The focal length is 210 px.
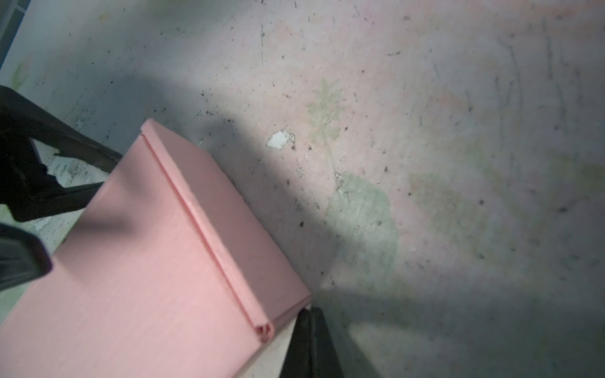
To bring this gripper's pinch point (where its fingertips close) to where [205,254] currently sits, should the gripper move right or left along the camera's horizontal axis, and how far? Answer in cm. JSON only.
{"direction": "left", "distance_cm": 3.7}

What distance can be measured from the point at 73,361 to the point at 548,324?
0.192 m

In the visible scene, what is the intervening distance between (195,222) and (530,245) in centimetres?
12.5

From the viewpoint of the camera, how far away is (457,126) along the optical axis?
0.092 meters

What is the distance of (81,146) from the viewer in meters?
0.109

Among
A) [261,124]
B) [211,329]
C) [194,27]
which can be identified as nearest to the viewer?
[211,329]

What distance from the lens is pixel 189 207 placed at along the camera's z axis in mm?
85

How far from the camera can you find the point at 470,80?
0.094m

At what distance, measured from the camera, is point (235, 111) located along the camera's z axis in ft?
0.460

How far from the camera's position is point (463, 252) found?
0.275 ft

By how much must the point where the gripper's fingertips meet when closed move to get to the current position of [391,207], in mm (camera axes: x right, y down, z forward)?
(39, -46, 2)

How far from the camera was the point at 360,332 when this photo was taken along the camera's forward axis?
0.300 ft

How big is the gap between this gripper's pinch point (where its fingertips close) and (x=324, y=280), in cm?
1.8

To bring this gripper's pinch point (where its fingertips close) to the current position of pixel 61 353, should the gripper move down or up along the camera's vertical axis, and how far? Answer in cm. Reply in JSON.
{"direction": "down", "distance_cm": 1.9}

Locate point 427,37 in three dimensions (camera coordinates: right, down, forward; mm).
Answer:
(58, -73, 104)

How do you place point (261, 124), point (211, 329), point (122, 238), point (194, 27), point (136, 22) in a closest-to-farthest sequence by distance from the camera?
point (211, 329)
point (122, 238)
point (261, 124)
point (194, 27)
point (136, 22)

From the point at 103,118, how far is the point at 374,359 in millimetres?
281

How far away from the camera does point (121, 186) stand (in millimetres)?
101

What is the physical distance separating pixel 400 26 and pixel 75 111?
0.313 m

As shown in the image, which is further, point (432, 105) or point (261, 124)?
point (261, 124)

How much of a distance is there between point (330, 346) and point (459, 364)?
0.050 meters

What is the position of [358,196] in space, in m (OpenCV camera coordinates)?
(0.024, 0.000, 0.102)

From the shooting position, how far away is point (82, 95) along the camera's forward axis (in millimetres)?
224

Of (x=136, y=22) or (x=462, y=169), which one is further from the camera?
(x=136, y=22)

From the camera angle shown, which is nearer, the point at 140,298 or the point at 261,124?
the point at 140,298

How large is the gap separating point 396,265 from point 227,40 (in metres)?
0.178

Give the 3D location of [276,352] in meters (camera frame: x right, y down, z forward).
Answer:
(-0.015, 0.070, 0.103)
